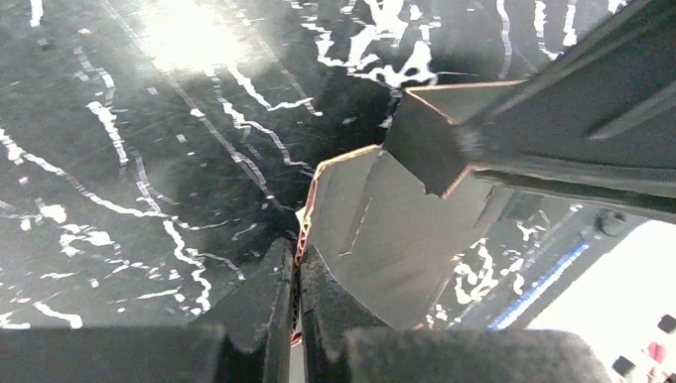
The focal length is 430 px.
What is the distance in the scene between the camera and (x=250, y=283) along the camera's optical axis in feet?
0.32

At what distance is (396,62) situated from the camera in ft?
0.71

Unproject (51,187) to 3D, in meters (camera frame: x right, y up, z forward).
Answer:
(-0.111, 0.002, 0.156)

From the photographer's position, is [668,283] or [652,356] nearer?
[668,283]

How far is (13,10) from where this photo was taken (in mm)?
126

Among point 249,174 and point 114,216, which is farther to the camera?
point 249,174

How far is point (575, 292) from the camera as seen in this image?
1.652 ft

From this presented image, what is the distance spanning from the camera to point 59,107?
0.15 metres

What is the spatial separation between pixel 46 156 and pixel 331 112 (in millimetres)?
124

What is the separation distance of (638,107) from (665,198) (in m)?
0.03

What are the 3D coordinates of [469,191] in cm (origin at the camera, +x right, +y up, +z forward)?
(8.2, 0.0, 27.9)

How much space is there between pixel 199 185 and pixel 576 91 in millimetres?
147

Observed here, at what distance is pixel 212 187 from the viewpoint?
0.20m

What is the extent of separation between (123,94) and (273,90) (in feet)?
0.20

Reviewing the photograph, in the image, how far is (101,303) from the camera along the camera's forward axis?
0.631ft

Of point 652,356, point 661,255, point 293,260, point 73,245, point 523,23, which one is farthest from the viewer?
point 652,356

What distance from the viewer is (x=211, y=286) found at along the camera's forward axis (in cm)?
22.2

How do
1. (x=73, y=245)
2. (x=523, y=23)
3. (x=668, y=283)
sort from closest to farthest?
(x=73, y=245) → (x=523, y=23) → (x=668, y=283)

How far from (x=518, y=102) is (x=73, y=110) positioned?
150 millimetres

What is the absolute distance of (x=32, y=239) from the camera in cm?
16.2

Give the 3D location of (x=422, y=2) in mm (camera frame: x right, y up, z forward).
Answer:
(40, 91, 209)

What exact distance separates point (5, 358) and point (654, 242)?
67.9 cm

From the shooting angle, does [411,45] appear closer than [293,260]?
No
